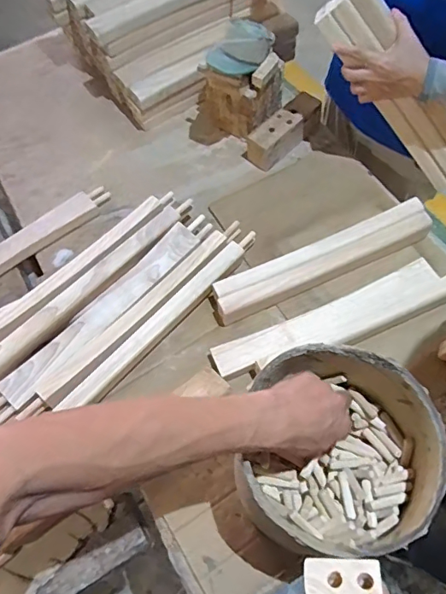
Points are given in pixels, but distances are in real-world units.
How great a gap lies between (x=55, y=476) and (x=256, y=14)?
987 millimetres

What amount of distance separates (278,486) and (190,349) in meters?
0.26

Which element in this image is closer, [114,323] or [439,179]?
[114,323]

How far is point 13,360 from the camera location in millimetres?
684

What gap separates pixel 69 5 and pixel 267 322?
71.6 centimetres

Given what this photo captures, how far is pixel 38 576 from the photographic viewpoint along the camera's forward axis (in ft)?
1.94

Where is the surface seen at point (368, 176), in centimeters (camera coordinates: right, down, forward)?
(25.9, -21.5, 84.9)

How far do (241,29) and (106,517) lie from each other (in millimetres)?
788

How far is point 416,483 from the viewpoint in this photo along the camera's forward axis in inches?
20.53

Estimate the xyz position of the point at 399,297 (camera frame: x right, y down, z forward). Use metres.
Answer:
(0.265, 0.001, 0.717)

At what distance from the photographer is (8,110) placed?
1.01 metres

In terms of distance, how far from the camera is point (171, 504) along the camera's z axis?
63.3 cm

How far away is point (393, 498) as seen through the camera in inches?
20.51

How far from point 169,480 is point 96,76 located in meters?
0.84

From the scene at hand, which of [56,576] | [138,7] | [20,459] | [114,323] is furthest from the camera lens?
[138,7]

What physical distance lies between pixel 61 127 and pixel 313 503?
0.86 metres

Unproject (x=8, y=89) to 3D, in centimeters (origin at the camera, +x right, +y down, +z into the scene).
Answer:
(-46.8, -45.4, 104.0)

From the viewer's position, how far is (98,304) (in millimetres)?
724

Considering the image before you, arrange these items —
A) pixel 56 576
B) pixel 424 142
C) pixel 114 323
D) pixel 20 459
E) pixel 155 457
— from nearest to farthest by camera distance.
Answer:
pixel 20 459 < pixel 155 457 < pixel 56 576 < pixel 114 323 < pixel 424 142

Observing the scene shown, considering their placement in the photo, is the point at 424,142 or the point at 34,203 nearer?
the point at 424,142

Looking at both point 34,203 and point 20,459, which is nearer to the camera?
point 20,459

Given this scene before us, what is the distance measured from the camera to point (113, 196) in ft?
2.90

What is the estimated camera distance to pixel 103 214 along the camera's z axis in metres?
0.86
